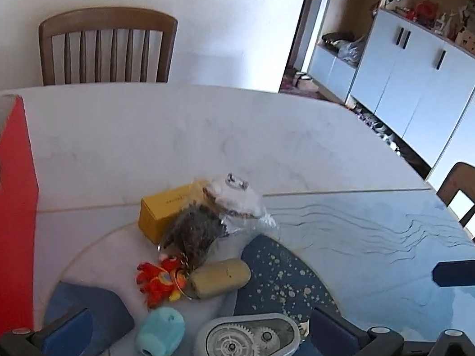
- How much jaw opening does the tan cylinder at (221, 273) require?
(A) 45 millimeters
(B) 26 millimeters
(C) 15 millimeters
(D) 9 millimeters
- (B)
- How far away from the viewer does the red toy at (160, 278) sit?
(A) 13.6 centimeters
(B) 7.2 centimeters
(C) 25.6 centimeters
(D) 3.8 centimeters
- (C)
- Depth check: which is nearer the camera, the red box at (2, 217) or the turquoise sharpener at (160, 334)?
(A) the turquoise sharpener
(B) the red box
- (B)
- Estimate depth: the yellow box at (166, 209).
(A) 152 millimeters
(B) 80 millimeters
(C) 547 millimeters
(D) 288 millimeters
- (D)
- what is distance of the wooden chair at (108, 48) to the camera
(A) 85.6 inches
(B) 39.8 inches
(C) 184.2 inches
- (B)
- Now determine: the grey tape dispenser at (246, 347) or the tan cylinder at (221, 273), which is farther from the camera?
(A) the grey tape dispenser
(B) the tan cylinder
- (B)
